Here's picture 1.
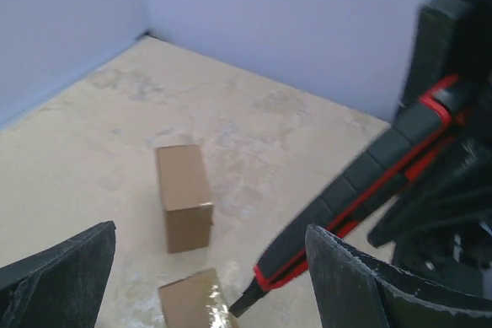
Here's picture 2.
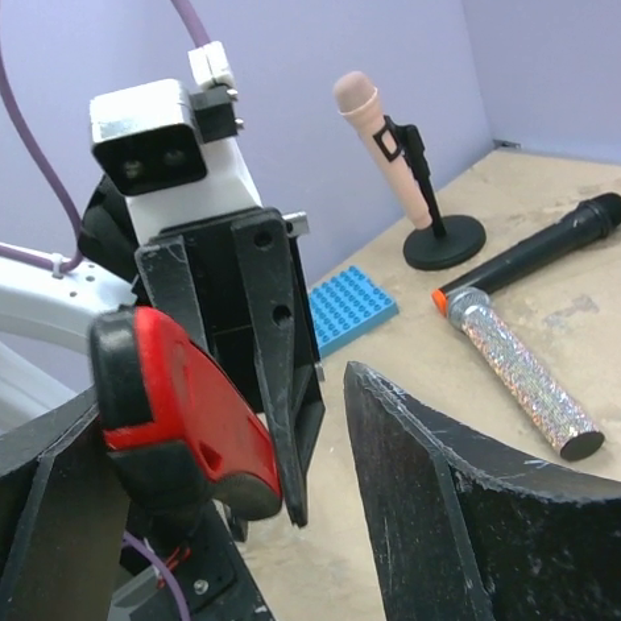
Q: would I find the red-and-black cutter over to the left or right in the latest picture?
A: left
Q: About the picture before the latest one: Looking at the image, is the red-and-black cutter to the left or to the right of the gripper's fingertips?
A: right
